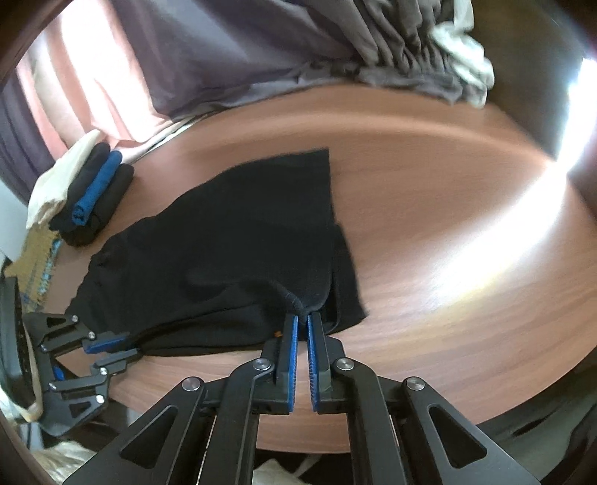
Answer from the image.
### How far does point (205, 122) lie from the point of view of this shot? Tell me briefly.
Looks like 45.3 cm.

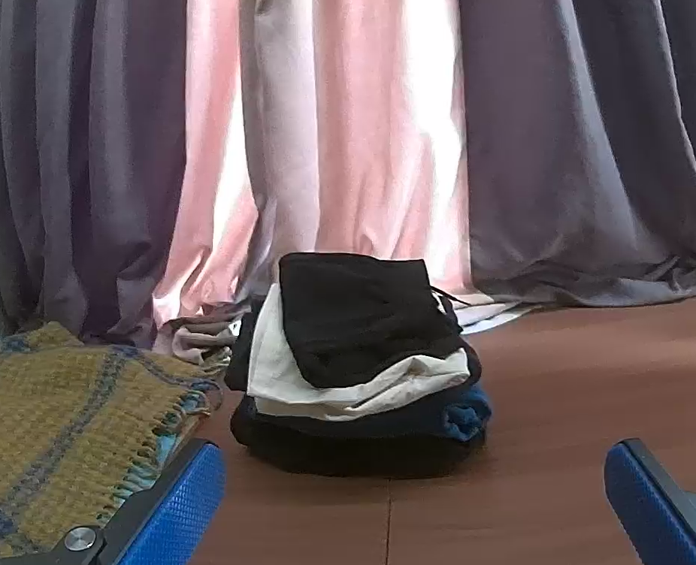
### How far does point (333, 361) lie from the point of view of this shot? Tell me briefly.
Looks like 40.3 cm.

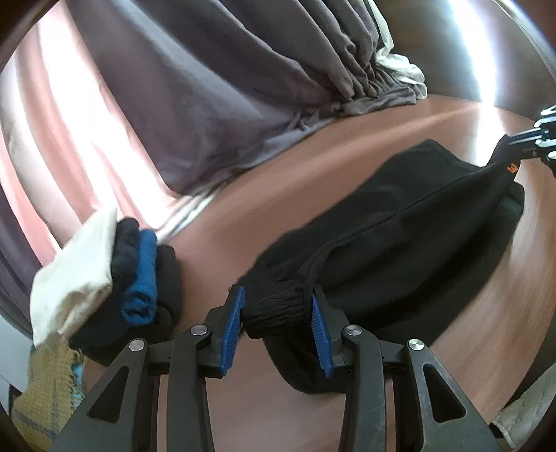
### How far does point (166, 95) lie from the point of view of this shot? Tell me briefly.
Looks like 32.9 cm.

